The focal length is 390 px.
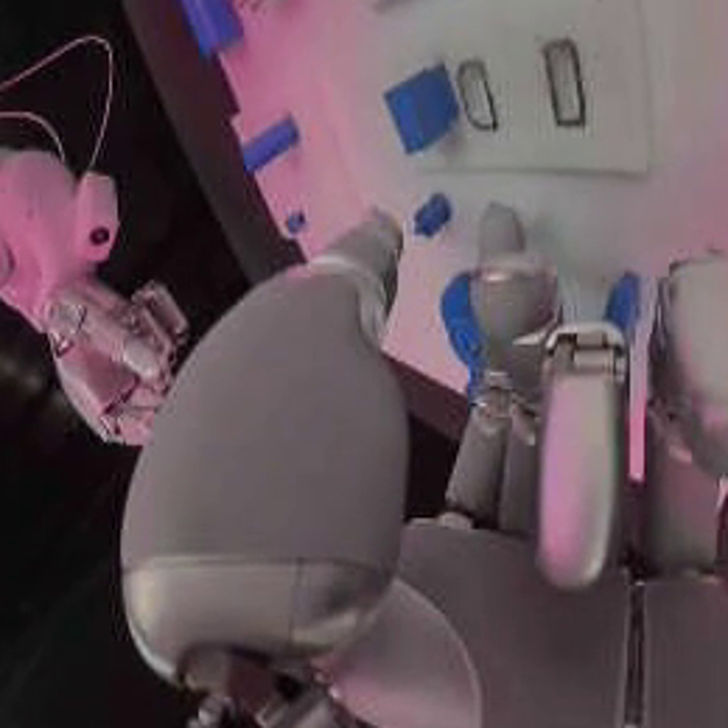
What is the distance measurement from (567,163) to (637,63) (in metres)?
0.04

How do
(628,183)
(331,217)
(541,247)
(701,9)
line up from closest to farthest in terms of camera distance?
1. (701,9)
2. (628,183)
3. (541,247)
4. (331,217)

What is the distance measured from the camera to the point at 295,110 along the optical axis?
0.22 meters

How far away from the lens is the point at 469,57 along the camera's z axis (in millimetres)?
115

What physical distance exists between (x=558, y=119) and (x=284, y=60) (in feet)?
0.58

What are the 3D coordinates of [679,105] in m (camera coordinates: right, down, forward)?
(0.090, -0.059, 0.074)

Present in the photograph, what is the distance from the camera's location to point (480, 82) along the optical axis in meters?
0.12

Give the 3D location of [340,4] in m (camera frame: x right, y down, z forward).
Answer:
(-0.016, -0.135, 0.148)

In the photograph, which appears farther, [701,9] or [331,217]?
[331,217]

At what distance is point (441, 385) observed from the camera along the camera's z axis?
0.32m

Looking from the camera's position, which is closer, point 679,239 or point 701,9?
point 701,9

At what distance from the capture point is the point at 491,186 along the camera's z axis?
0.499ft

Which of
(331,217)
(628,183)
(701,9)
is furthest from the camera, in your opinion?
(331,217)

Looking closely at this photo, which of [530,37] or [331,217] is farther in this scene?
[331,217]

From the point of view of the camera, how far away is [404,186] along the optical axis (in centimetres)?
19.7

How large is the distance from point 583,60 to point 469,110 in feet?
0.17

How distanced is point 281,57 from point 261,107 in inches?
2.16

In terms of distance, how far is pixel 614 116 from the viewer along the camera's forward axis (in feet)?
0.29

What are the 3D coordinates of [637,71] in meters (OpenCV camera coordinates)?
(0.076, -0.066, 0.075)

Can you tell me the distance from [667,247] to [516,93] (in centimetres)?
7.1

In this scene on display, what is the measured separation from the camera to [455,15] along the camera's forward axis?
0.11m

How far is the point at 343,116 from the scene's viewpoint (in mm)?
193

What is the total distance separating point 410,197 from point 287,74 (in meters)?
0.10
